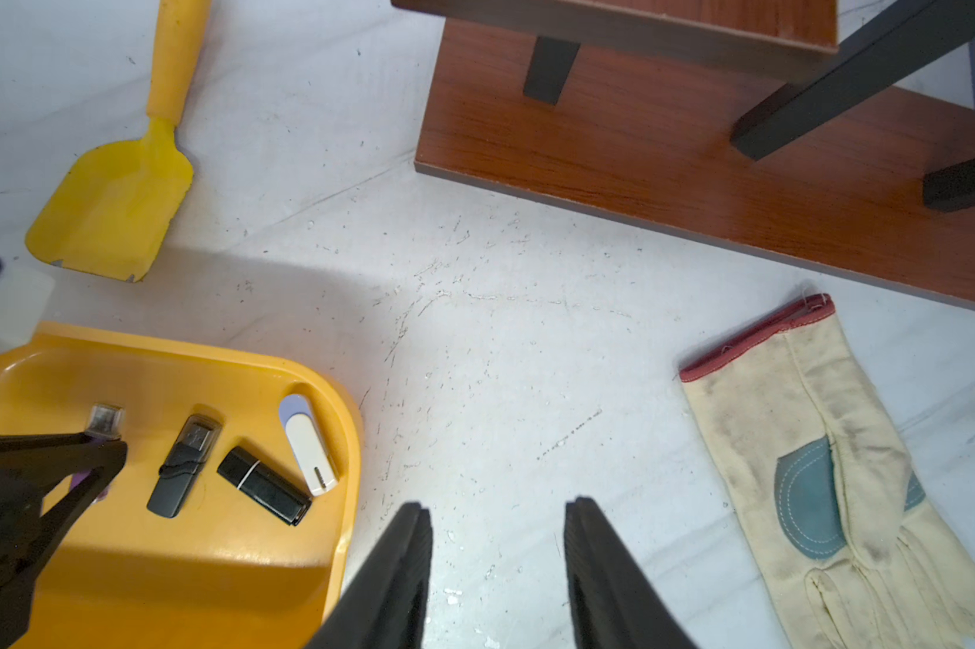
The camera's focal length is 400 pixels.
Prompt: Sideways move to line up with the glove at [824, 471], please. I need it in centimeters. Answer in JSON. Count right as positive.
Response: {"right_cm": 23.3}

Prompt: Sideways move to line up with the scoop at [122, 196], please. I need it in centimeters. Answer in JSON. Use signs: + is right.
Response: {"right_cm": -24.4}

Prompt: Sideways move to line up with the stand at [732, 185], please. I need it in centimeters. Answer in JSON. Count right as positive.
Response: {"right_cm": 16.9}

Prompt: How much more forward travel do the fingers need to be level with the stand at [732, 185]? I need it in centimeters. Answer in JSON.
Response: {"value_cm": 23.0}

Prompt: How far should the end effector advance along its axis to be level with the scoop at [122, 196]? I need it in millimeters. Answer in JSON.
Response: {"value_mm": 191}

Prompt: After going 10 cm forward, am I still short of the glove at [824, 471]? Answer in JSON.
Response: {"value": true}

